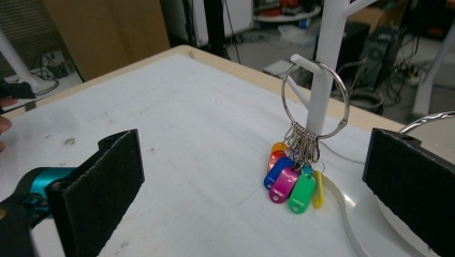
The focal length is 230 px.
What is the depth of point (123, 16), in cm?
174.9
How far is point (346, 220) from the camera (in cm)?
24.0
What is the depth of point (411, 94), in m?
1.504
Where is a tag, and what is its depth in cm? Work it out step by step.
Pixel: (305, 184)
Edges: (294, 212), (310, 174)
Apparent size = √((310 − 294)² + (212 − 174)²) = 41 px
Actual size ≈ 4.8 cm
Depth = focal length × actual size / apparent size = 230 × 4.8 / 41 = 26.9 cm
